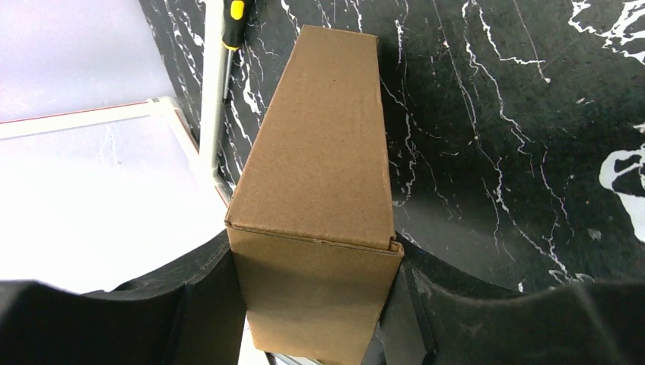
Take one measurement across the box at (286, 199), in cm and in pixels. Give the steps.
Actual span ≈ 5.2 cm
Opposite edges: (229, 207), (389, 187)
Span in pixels = √((389 − 229)² + (207 − 187)²) = 161 px
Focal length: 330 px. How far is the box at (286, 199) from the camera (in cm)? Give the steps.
Depth = focal length × actual span / span in pixels = 330 × 5.2 / 161 = 10.7 cm
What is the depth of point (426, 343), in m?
0.062
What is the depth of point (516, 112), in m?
0.179
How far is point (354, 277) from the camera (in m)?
0.104
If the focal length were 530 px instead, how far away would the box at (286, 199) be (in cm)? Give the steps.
Depth = focal length × actual span / span in pixels = 530 × 5.2 / 161 = 17.1 cm
